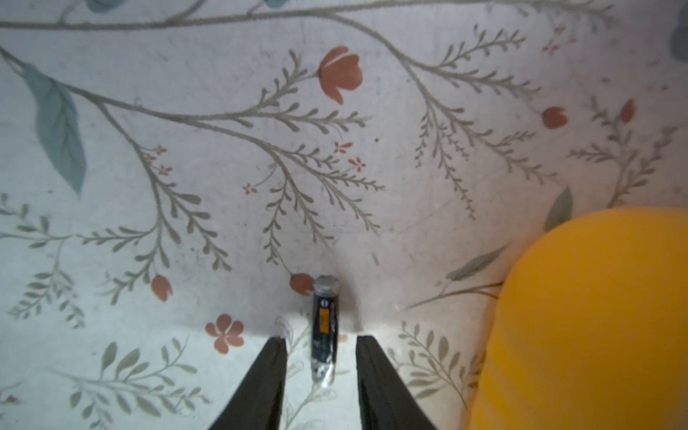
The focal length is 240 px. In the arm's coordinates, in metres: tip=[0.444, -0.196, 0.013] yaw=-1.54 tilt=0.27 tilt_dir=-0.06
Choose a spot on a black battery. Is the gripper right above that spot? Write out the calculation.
Black battery: at (325, 317)
Going straight down, the gripper lands at: (328, 346)
Error right in the image ≈ -0.002 m
Error up in the image ≈ 0.012 m
Image right, in the arm's axes = (cos(yaw), sin(yaw)) = (cos(-1.54), sin(-1.54)) = (0.031, -1.000)
Image up, in the arm's axes = (-sin(yaw), cos(yaw)) = (1.000, 0.031)
Move = error right × image right + error up × image up = -0.002 × (0.031, -1.000) + 0.012 × (1.000, 0.031) = (0.012, 0.002) m
New position = tip + move = (0.444, -0.196) + (0.012, 0.002) = (0.456, -0.194) m
Length of the move = √(0.012² + 0.002²) = 0.012 m
Lined up (within 0.02 m)? 0.012 < 0.02, so yes
